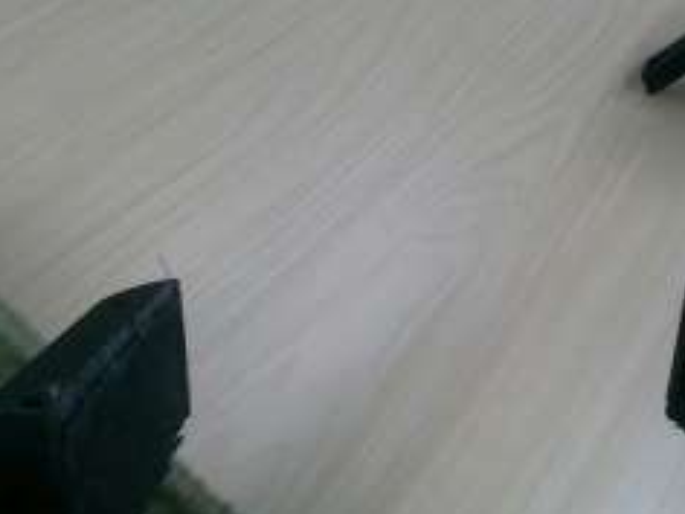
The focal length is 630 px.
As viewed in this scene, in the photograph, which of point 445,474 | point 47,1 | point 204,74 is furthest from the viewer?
point 47,1

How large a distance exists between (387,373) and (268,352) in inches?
2.02

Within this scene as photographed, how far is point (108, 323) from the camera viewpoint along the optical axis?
0.08 metres

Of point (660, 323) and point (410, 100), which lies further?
point (410, 100)

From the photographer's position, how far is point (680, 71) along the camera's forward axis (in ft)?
1.20

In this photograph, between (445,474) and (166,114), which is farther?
(166,114)

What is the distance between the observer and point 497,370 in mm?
270

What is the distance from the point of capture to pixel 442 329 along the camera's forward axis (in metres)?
0.28

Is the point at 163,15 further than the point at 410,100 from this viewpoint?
Yes

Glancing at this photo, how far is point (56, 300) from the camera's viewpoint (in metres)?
0.28

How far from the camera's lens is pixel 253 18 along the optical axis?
1.294 feet

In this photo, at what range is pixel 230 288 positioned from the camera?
0.936ft

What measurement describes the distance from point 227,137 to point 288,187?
46mm

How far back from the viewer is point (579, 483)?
9.61 inches

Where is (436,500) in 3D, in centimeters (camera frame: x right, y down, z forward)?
(3.6, 9.4, 23.8)

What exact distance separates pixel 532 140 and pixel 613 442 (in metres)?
0.17

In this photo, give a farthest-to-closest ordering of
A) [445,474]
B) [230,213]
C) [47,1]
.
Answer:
[47,1] → [230,213] → [445,474]

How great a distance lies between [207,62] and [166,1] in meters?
0.06

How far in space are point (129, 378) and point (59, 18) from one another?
0.37 metres

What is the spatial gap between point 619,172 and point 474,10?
0.502 ft

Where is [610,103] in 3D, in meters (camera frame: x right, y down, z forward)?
(0.162, -0.092, 0.373)

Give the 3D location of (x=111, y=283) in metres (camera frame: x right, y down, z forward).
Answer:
(-0.101, 0.012, 0.283)

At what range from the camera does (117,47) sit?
37.1 centimetres
